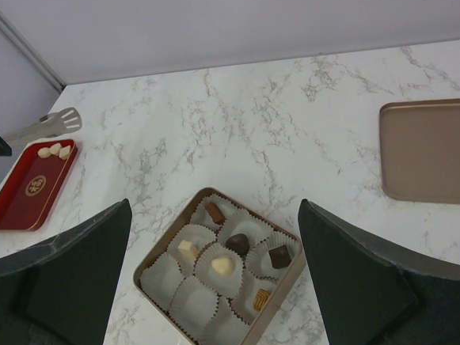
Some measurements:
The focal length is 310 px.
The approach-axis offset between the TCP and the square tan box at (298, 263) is 8.2 centimeters.
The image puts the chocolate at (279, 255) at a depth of 43.1 centimeters.
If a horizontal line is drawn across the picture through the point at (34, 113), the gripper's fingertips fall below it.
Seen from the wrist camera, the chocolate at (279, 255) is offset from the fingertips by 8.9 centimeters right.
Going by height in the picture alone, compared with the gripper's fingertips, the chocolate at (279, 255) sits lower.
